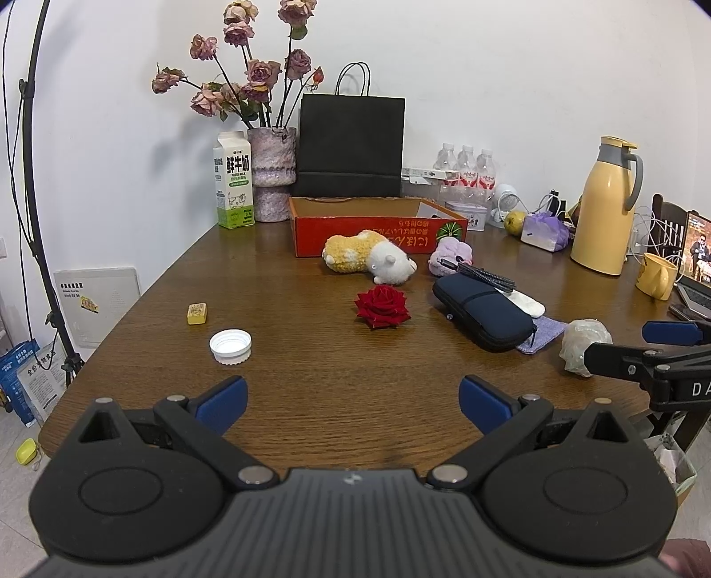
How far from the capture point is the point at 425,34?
710mm

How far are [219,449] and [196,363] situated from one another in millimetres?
256

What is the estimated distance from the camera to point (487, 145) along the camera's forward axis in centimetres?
86.7

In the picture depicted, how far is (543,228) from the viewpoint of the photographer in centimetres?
71.0

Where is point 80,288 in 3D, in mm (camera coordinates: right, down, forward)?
(-1002, -28, 909)

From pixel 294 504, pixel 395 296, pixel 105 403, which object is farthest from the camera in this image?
pixel 395 296

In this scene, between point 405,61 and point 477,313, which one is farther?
point 405,61

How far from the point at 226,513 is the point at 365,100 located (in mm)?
828

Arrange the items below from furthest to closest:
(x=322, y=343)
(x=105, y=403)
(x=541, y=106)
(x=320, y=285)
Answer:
(x=541, y=106), (x=320, y=285), (x=322, y=343), (x=105, y=403)

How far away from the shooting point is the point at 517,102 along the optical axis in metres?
0.810

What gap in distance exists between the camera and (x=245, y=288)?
447 millimetres

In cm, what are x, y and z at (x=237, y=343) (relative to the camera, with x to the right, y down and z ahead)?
(-11.0, 4.4, 30.0)

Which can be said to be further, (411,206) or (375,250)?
(411,206)

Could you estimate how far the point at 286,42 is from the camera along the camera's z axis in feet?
2.278

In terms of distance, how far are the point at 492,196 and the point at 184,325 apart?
0.879 metres

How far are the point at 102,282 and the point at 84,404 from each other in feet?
3.133

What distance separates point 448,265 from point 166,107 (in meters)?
0.877

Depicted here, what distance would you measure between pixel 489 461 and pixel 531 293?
48.6 centimetres

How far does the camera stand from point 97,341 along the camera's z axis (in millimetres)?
1004

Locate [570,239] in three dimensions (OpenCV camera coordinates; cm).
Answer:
(64.7, -17.0, 82.7)

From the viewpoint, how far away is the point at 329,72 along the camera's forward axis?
747 mm

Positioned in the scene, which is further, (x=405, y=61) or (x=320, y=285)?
(x=405, y=61)

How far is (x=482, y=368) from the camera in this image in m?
0.305
